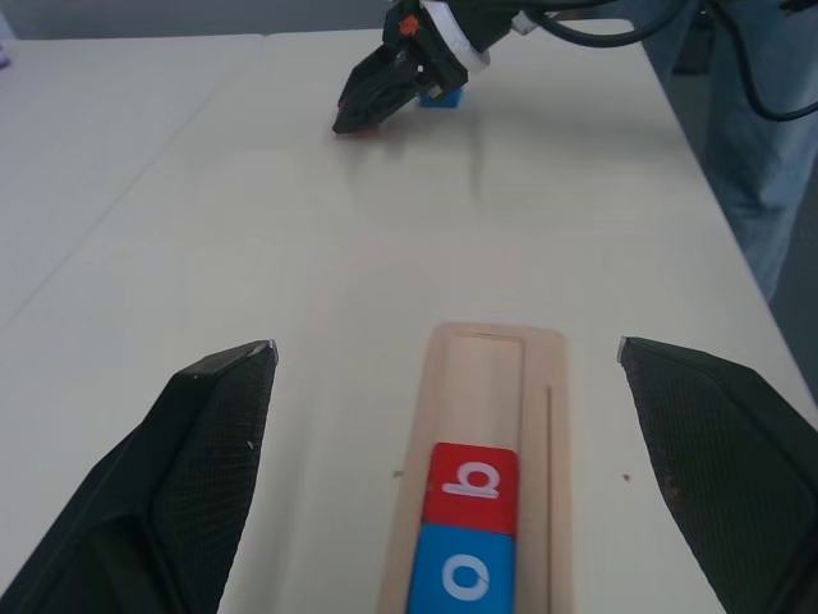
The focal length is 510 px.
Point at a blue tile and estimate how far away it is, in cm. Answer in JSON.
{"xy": [464, 566], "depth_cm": 14.6}
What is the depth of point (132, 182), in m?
0.38
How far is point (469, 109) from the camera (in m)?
0.40
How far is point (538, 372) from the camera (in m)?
0.23
